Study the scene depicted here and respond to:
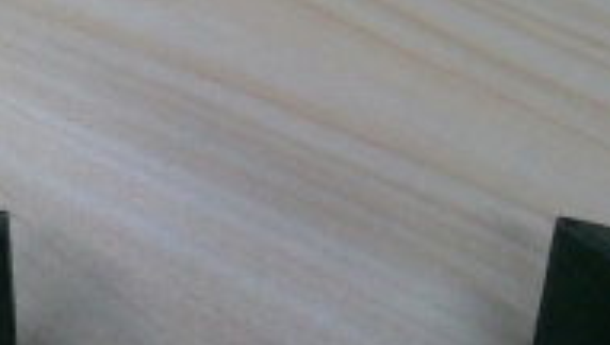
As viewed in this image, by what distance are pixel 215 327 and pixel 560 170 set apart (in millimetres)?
66

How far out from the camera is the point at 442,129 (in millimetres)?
129

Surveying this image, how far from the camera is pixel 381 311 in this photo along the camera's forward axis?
0.109 meters

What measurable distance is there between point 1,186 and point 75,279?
0.87 inches

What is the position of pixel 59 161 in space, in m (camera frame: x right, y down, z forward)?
(-0.043, -0.002, 0.116)

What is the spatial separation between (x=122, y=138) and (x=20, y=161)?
0.060ft

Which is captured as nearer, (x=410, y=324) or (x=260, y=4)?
(x=410, y=324)

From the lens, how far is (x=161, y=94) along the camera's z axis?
126 mm

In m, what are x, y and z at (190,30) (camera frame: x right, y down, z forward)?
(-0.023, -0.028, 0.135)

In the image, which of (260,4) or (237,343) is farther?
(260,4)

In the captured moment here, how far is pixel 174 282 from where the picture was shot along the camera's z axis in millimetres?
107

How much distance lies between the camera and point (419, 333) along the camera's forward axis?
108 millimetres

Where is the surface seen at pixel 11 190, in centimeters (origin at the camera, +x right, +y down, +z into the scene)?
(-5.0, 0.3, 11.2)

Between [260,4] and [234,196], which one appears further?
[260,4]

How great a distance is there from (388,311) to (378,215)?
1.7 cm

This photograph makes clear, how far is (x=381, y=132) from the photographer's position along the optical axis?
127 mm

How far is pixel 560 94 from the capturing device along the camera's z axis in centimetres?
13.7

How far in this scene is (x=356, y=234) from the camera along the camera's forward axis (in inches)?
4.56

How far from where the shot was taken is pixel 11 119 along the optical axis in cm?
11.9

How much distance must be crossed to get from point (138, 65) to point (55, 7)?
0.075 ft

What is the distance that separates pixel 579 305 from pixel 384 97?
0.185 feet
